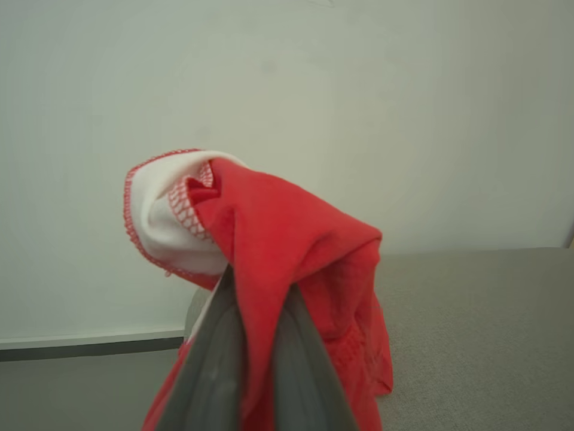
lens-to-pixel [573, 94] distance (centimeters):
74
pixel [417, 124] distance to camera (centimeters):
70
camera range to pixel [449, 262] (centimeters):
63
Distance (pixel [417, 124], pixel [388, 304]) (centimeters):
45
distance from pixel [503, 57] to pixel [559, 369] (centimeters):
65
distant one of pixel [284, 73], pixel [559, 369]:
pixel [284, 73]
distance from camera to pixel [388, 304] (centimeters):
45
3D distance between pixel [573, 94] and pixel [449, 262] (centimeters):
55
